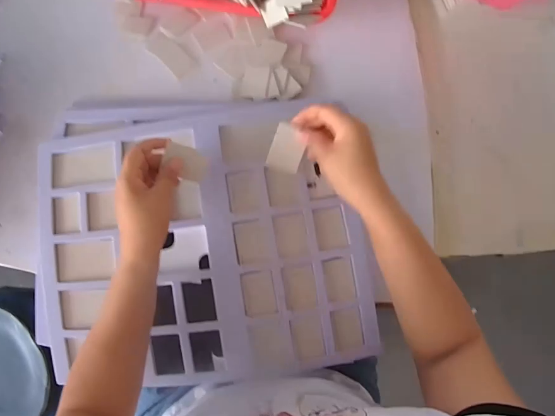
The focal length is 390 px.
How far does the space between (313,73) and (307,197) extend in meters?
0.202

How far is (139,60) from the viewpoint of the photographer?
1.866 ft

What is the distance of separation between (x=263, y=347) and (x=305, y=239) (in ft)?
0.473

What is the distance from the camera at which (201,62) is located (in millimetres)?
561

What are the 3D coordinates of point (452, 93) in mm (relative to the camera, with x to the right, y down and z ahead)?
(305, -186, 603)

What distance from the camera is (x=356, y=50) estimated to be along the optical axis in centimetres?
57.9

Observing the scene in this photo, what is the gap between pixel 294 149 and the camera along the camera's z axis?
451 millimetres

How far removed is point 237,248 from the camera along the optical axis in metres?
0.480

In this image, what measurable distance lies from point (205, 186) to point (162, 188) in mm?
95

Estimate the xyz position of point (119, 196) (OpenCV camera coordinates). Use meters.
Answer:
(-0.164, -0.009, 0.384)

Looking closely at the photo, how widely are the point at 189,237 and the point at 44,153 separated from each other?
0.251m

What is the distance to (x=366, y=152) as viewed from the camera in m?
0.398

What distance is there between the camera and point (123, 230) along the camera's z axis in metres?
0.381

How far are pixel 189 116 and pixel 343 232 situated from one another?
0.861 feet

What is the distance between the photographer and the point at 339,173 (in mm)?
401

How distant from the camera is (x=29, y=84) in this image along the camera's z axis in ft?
1.905

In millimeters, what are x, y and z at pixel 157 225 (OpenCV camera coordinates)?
(-123, 20, 392)
